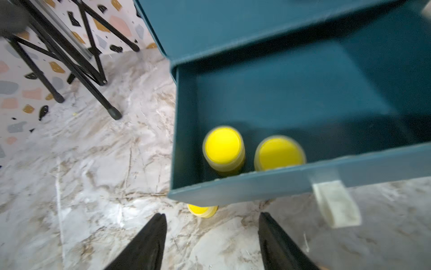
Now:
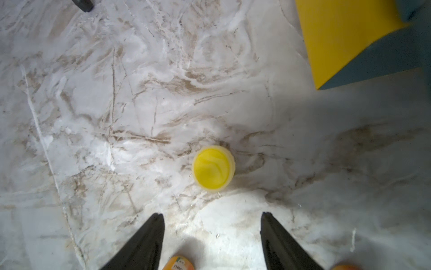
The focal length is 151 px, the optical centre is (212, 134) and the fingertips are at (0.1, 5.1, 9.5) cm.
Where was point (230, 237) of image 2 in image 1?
[220, 265]
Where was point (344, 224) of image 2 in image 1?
[296, 230]
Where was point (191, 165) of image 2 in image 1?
[186, 209]
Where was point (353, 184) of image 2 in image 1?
[293, 199]
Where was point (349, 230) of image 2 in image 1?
[301, 234]
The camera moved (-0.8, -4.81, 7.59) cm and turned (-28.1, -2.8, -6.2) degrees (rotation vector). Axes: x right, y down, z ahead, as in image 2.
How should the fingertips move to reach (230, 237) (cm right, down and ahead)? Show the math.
In image 1: (220, 265)
Lens distortion: small
Without the rotation = (220, 265) rotated by (28.1, 2.8, 6.2) degrees = (217, 169)
Disparity in y = 169 − 237 = -68 px
Pixels from centre = 169 − 134 = 35 px
Depth = (focal length × move down − pixels from centre × move ahead) / disparity = (151 × (-4.81) − 35 × 7.59) / (-68) = (-726.31 − 265.65) / (-68) = -991.96 / (-68) = 14.6 cm
Right of the camera ≈ 1.8 cm
Down from the camera ≈ 9.3 cm
From the fingertips = (right, down, depth) − fingertips = (1.8, 9.3, 14.6) − (0.1, 5.1, 9.5) = (1.7, 4.2, 5.1) cm
Would the fingertips close on that exact spot? no
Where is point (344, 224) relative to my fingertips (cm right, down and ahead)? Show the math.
In image 1: (296, 230)
Lens distortion: small
Without the rotation = (296, 230) rotated by (28.1, 2.8, 6.2) degrees = (285, 154)
Disparity in y = 154 − 224 = -70 px
Pixels from centre = 154 − 134 = 20 px
Depth = (focal length × move down − pixels from centre × move ahead) / disparity = (151 × (-4.81) − 20 × 7.59) / (-70) = (-726.31 − 151.8) / (-70) = -878.11 / (-70) = 12.5 cm
Right of the camera ≈ 10.9 cm
Down from the camera ≈ 7.0 cm
From the fingertips = (right, down, depth) − fingertips = (10.9, 7.0, 12.5) − (0.1, 5.1, 9.5) = (10.8, 1.9, 3.0) cm
Would the fingertips close on that exact spot? no
